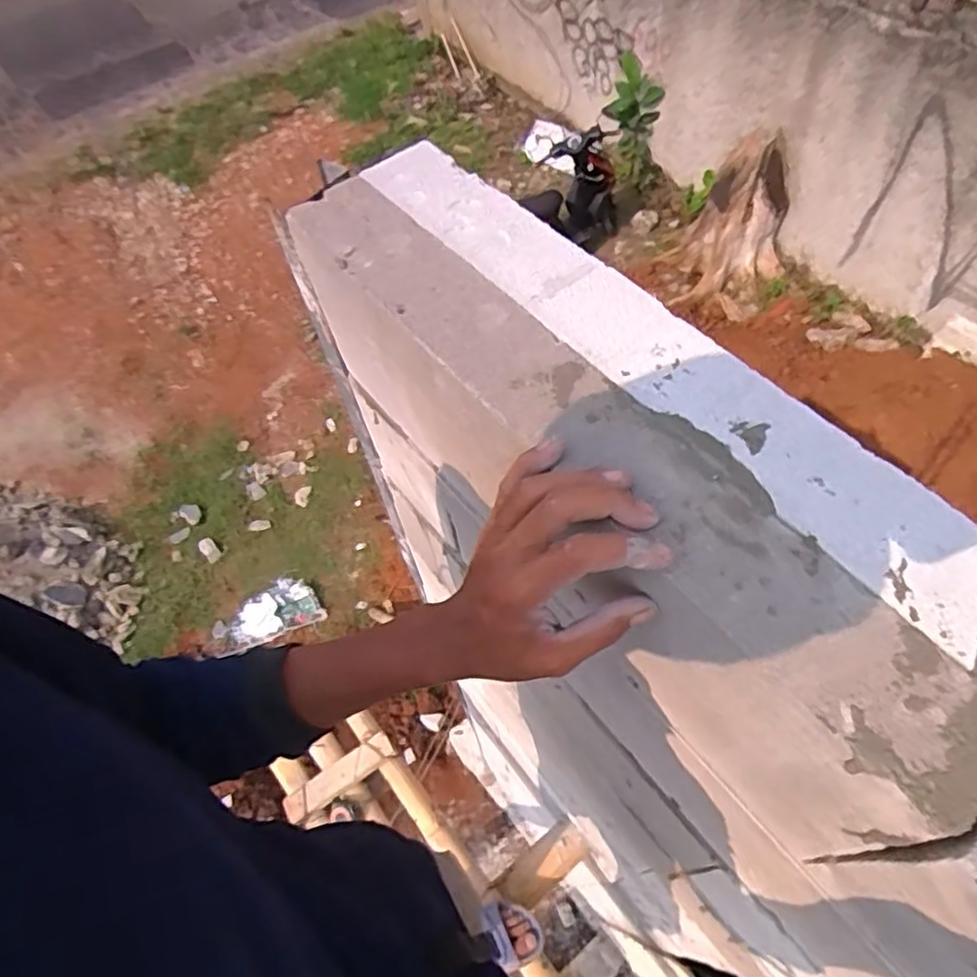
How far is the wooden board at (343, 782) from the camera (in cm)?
151.5
